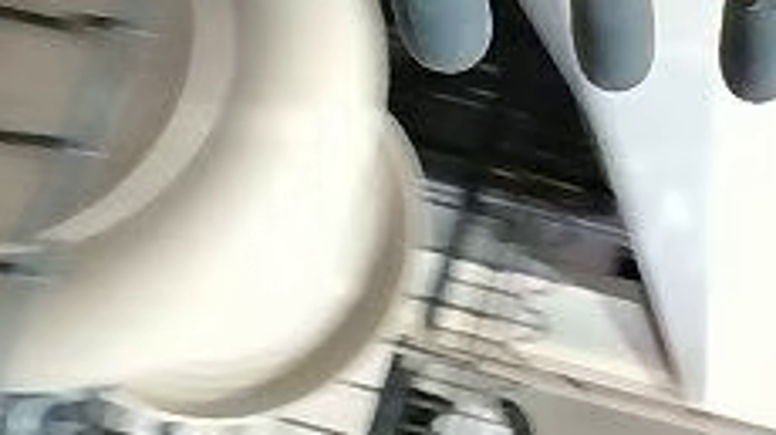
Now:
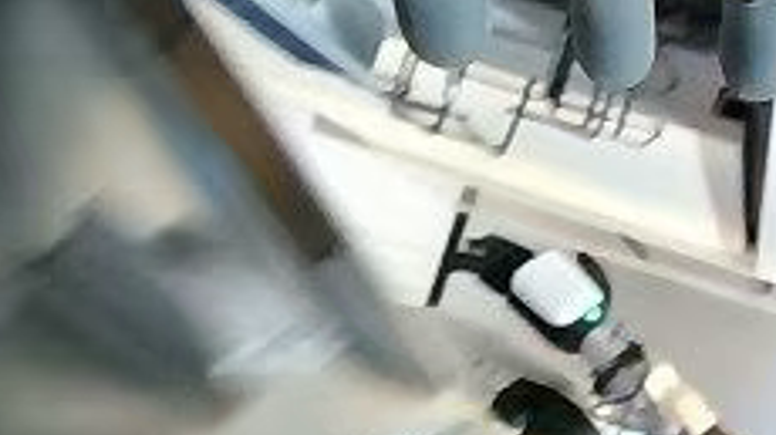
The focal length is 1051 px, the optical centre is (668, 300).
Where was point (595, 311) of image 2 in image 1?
out of view
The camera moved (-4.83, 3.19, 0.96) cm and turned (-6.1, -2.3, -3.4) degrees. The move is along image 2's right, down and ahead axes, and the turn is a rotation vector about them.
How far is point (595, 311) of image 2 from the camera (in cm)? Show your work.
Match in image 1: out of view, so can't triangulate
Estimated depth ~ 113.4 cm
